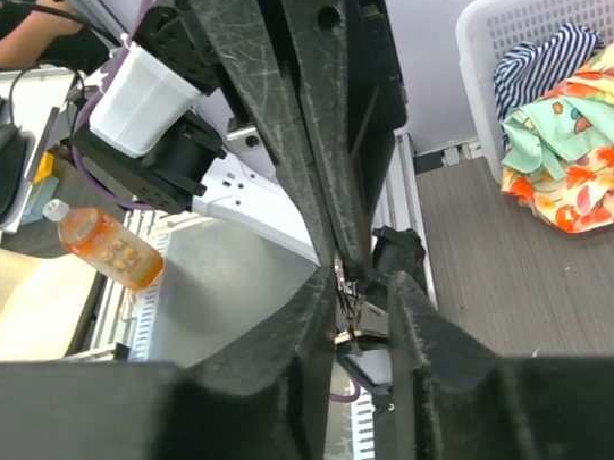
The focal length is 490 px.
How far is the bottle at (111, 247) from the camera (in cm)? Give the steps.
True span: about 20.3 cm
Endpoints: (47, 203), (156, 278)
Apparent span = sqrt((156 - 47)^2 + (278 - 203)^2) = 132 px
Distance from the camera = focal length * true span / apparent span = 490 * 20.3 / 132 = 75.4 cm
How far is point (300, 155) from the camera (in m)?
0.151
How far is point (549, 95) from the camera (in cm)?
65.3
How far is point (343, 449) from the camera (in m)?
0.582
